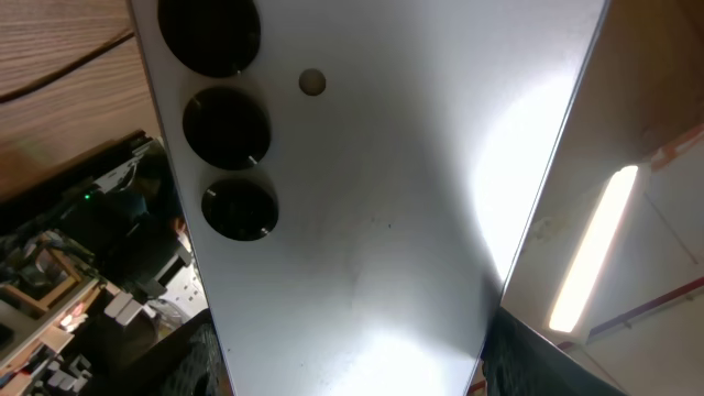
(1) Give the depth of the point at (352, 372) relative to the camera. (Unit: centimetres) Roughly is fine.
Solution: Close to 10 centimetres.
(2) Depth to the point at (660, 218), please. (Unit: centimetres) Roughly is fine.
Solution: It's 216 centimetres away.
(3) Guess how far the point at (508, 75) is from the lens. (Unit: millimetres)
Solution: It's about 61 millimetres away.
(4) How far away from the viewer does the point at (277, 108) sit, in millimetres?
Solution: I'd estimate 63 millimetres.
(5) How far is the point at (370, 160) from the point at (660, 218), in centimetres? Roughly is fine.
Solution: Just about 282 centimetres.
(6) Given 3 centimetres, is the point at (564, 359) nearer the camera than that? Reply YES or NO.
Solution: NO
